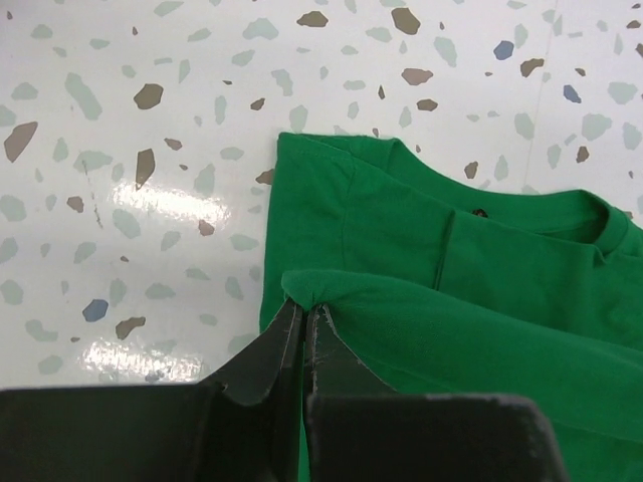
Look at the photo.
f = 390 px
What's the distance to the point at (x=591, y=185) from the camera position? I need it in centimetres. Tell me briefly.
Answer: Around 26.9 cm.
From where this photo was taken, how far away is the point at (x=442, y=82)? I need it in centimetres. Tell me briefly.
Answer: Close to 26.1 cm.
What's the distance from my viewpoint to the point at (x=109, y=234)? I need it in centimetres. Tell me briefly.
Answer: 23.7 cm.
